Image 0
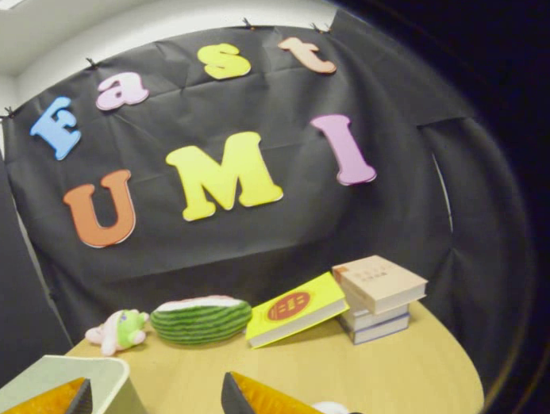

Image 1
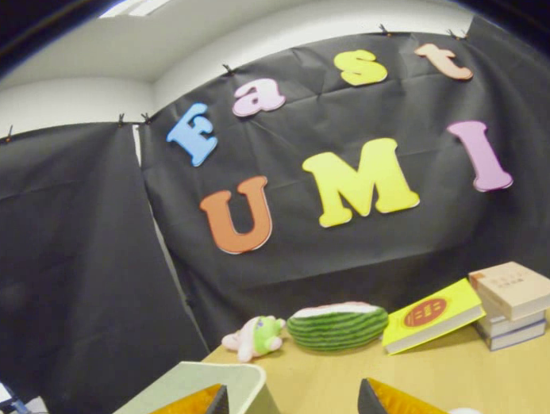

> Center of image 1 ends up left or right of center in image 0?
left
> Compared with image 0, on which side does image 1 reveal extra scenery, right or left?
left
